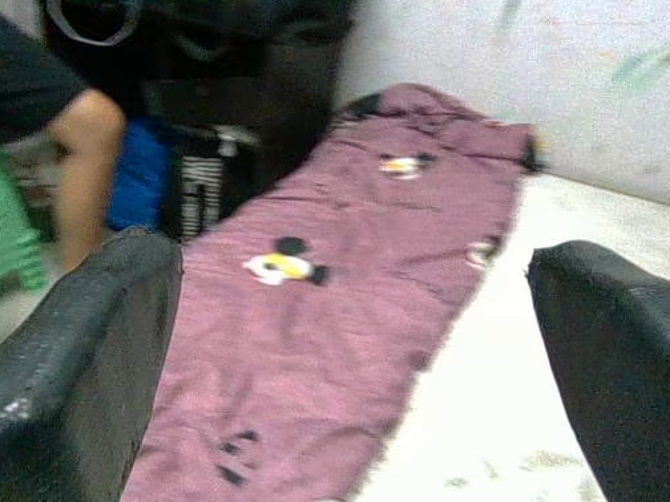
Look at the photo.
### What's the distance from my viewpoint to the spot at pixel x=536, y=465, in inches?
22.5 in

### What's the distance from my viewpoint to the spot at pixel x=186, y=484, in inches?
17.7 in

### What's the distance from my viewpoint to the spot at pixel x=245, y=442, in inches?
20.0 in

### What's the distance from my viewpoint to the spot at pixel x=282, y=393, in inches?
22.4 in

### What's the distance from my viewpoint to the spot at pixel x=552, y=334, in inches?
3.9 in

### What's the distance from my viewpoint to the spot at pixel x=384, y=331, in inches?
26.6 in

